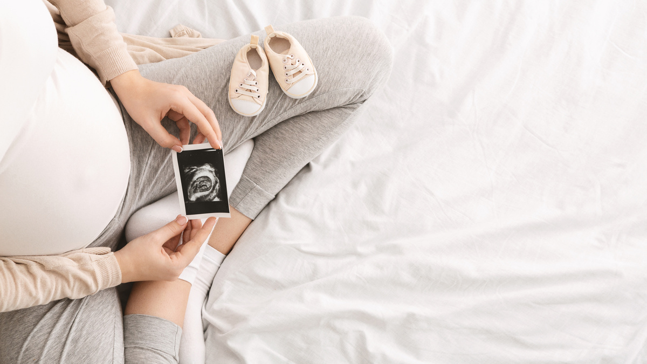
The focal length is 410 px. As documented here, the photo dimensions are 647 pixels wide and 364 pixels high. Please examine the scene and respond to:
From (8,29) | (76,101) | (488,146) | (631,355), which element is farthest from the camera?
(488,146)

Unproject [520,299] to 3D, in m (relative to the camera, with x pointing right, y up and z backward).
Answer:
(0.40, -0.24, -0.83)

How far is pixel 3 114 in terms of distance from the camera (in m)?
0.52

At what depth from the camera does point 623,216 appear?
2.93 ft

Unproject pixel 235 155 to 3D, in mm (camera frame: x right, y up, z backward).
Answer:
(-200, 61, -925)

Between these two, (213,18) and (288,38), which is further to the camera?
(213,18)

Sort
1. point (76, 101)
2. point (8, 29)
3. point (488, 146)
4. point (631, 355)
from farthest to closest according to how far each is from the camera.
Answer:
1. point (488, 146)
2. point (631, 355)
3. point (76, 101)
4. point (8, 29)

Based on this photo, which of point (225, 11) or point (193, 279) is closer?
point (193, 279)

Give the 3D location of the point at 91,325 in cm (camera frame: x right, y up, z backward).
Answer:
(-43, -26, -75)

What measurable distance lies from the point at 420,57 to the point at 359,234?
52cm

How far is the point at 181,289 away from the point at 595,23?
1.22 meters

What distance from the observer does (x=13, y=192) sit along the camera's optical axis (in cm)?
60

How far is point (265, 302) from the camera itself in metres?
0.87

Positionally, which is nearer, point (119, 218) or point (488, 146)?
point (119, 218)

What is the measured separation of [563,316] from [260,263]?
0.63m

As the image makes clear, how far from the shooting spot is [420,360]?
0.80 m

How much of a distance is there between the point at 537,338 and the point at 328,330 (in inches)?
16.3

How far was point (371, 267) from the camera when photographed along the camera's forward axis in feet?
2.88

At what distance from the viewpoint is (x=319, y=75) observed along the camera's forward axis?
90 centimetres

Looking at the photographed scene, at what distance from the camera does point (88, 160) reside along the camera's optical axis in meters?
0.66

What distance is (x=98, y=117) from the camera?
2.23 ft

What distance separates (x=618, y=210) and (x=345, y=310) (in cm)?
64

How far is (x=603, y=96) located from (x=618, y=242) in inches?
14.9
